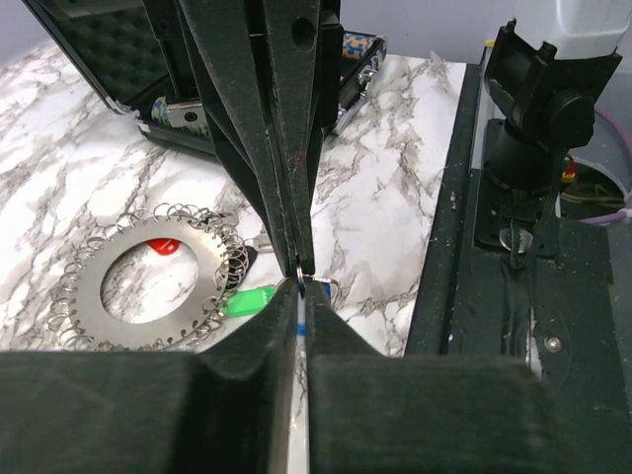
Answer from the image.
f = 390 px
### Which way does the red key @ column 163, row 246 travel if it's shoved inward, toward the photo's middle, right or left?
right

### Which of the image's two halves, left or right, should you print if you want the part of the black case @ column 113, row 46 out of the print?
right

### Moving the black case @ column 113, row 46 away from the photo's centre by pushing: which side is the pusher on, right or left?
right

